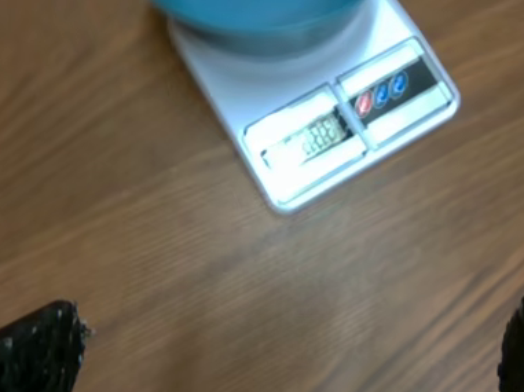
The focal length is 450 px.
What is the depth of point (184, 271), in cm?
29.7
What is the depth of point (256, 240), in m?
0.303
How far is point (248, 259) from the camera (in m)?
0.300
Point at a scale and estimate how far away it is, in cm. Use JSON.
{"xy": [321, 110], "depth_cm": 30.6}
